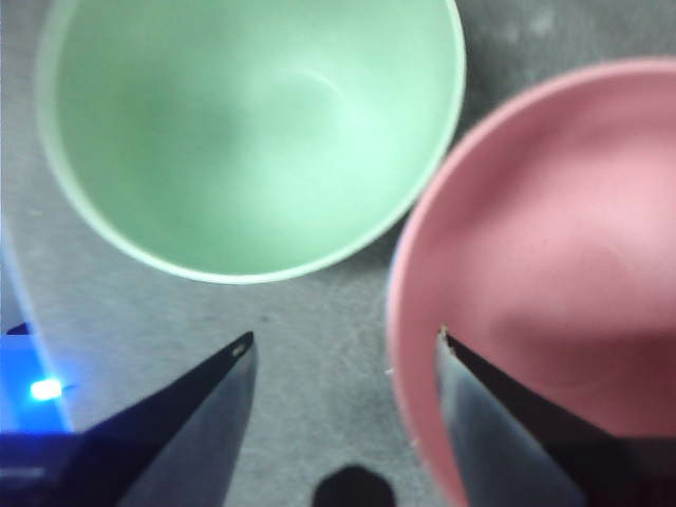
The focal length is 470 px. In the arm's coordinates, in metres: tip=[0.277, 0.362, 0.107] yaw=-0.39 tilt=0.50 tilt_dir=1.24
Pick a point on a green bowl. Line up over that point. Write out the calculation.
Green bowl: at (248, 132)
Where the gripper would land: (349, 332)
Error right in the picture ≈ -0.050 m
Error up in the picture ≈ 0.095 m
Picture right, in the arm's axes = (cos(yaw), sin(yaw)) = (cos(-0.39), sin(-0.39)) = (0.925, -0.380)
Picture up, in the arm's axes = (-sin(yaw), cos(yaw)) = (0.380, 0.925)
Move = error right · picture right + error up · picture up = -0.050 · (0.925, -0.380) + 0.095 · (0.380, 0.925) = (-0.010, 0.107) m
New position = tip + move = (0.277, 0.362) + (-0.010, 0.107) = (0.267, 0.469) m
Length of the move = √((-0.010)² + 0.107²) = 0.107 m
Lined up to begin with (within 0.02 m)? 0.107 ≥ 0.02, so no
